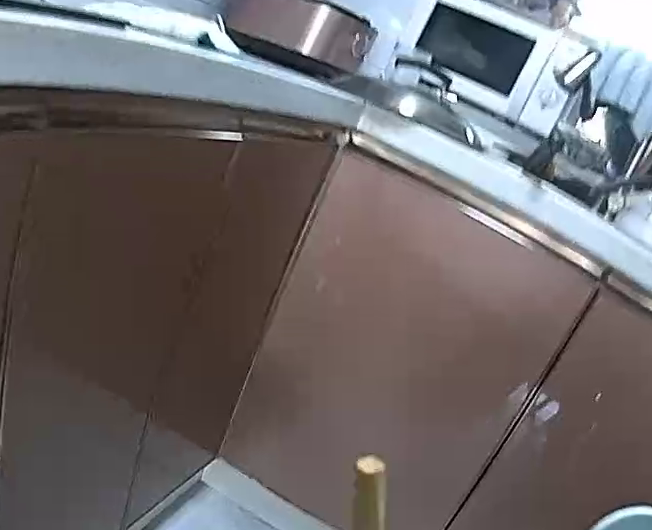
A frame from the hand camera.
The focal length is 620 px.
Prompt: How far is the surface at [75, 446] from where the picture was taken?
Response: Around 64.5cm.

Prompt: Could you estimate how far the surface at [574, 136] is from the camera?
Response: It's roughly 126.2cm from the lens.

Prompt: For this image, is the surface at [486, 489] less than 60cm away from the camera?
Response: No.

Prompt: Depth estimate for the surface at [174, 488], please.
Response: Somewhere near 101.8cm.

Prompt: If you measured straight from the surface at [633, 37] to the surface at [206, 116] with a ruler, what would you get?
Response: It comes to 121.4cm.

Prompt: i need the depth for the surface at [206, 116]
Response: I'd estimate 60.0cm.

